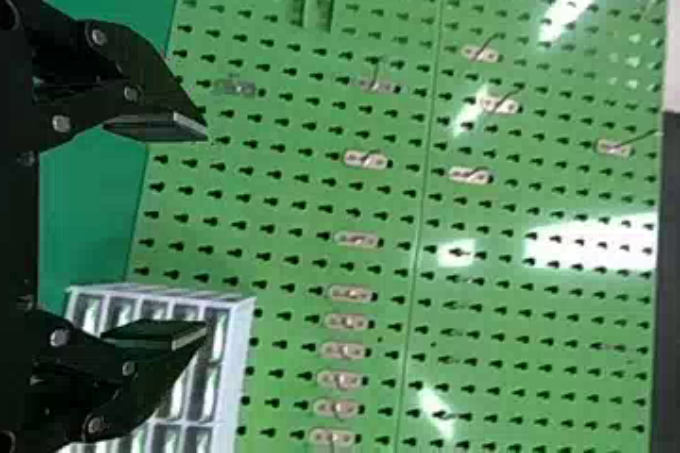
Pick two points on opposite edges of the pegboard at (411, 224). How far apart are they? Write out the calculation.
Physical size ≈ 98.4 cm
Edges: (139, 223), (656, 226)
Size in pixels = sqrt((656 - 139)^2 + (226 - 223)^2) = 517 px
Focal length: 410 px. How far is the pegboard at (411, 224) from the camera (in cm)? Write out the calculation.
Depth = focal length * physical size / size in pixels = 410 * 98.4 / 517 = 78.0 cm
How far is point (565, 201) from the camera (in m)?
0.800
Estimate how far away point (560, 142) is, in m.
0.820
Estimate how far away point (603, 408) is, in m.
0.773
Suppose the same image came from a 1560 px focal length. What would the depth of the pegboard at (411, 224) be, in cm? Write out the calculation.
Depth = focal length * physical size / size in pixels = 1560 * 98.4 / 517 = 296.9 cm
